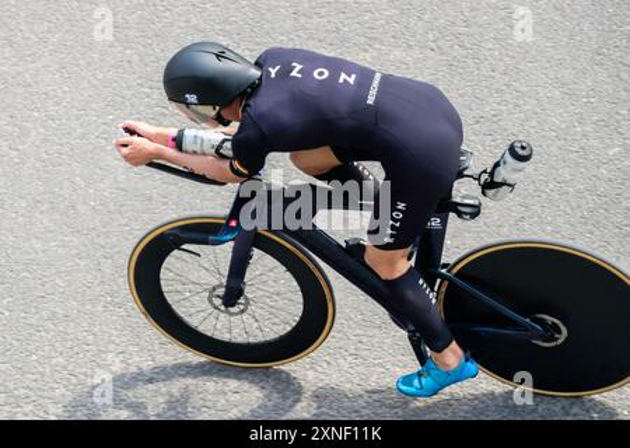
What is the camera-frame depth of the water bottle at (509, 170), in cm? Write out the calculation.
Edge pixels: (528, 142), (488, 198)
Actual span parallel to the image plane: about 29.1 cm
Span in pixels = sqrt((528 - 488)^2 + (198 - 142)^2) = 69 px
Focal length: about 1850 px
Depth = focal length * actual span / span in pixels = 1850 * 29.1 / 69 = 780.2 cm
